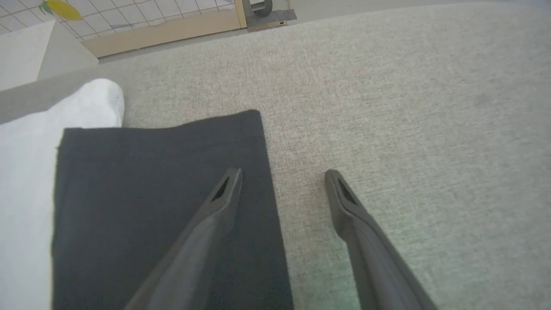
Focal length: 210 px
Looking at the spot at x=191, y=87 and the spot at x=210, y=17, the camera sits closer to the spot at x=191, y=87.
